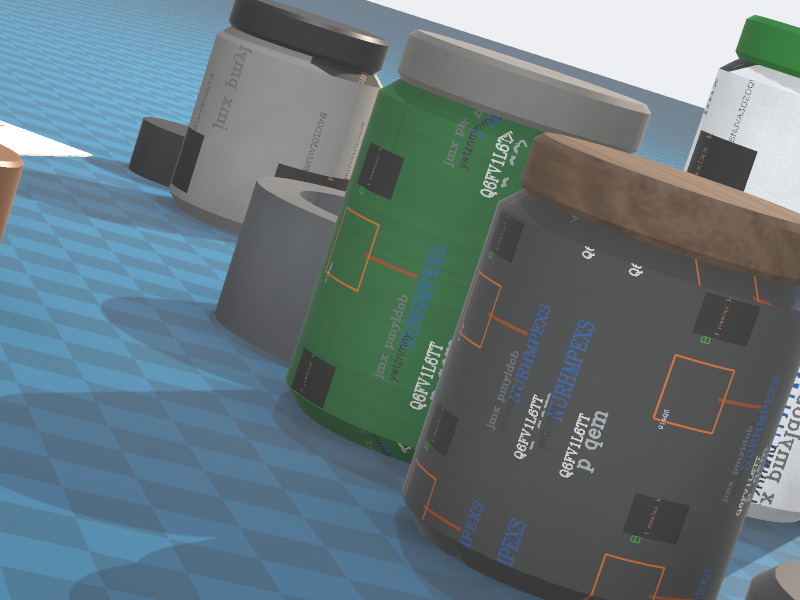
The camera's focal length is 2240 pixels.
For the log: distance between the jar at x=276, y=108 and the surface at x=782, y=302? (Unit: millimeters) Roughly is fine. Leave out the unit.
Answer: 445
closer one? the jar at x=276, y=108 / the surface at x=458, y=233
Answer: surface at x=458, y=233
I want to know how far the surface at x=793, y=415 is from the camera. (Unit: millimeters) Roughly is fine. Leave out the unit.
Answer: 707
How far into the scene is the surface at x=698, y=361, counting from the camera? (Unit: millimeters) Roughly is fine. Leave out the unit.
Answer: 525
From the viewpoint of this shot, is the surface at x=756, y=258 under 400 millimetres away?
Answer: nope
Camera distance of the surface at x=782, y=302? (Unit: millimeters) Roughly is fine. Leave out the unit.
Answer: 533
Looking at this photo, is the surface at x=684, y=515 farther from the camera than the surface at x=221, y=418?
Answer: nope
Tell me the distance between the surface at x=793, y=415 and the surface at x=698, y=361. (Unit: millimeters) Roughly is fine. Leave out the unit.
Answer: 191
